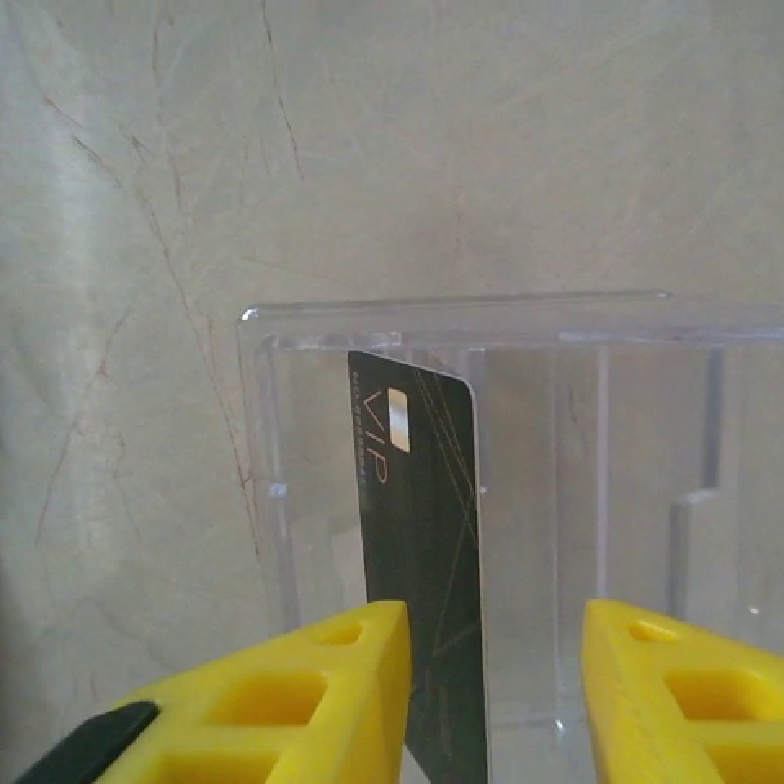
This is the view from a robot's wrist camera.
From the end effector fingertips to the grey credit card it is 4cm.
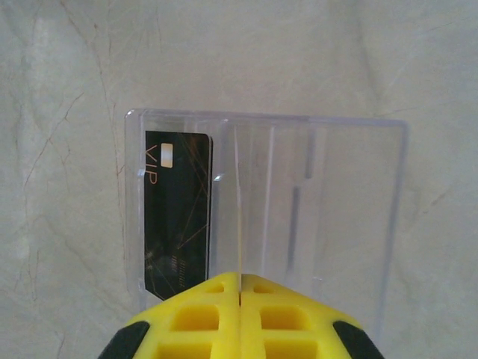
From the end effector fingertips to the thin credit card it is 6cm.
